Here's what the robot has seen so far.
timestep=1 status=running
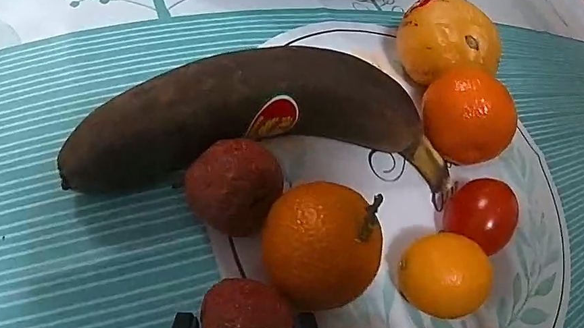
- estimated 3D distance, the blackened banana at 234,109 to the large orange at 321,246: 2.1 inches
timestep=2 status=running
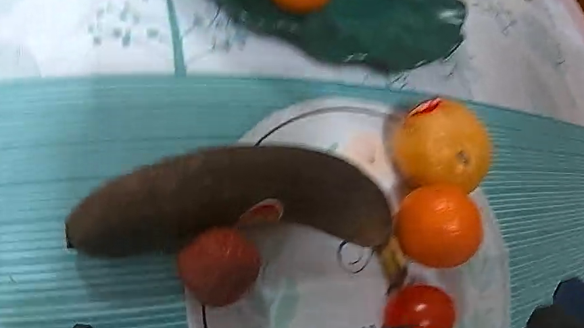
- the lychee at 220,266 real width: 1.2 inches
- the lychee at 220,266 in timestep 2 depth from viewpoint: 5.7 inches
